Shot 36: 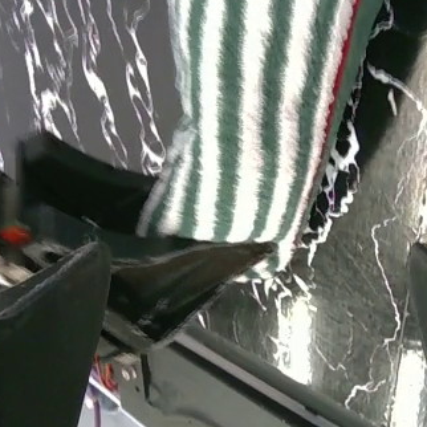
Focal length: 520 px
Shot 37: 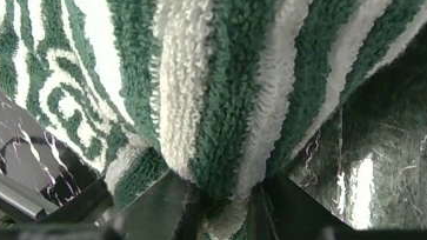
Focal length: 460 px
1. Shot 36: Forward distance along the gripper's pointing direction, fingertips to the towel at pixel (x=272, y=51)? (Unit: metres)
0.081 meters.
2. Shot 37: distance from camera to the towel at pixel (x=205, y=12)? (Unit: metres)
0.073 meters.
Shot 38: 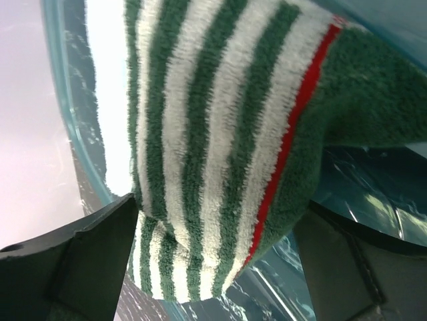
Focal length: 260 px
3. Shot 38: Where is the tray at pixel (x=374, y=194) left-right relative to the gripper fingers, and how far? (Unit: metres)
Right: 0.086 meters.
